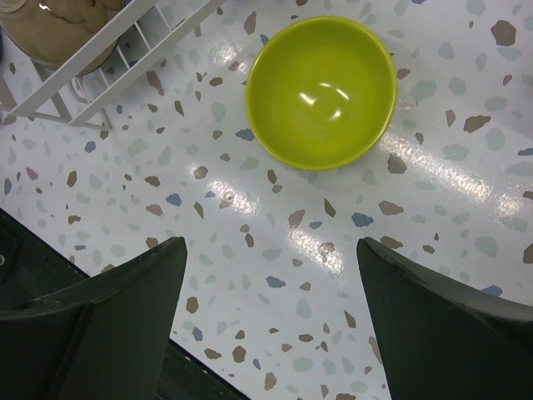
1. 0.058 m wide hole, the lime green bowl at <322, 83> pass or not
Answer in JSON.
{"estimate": false}
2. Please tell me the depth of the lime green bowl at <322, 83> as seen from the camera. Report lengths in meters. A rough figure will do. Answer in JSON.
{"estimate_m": 0.27}
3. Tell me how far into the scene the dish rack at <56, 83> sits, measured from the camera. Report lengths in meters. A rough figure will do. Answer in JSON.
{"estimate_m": 0.25}
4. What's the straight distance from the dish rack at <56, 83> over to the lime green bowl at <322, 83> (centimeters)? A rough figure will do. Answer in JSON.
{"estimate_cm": 21}
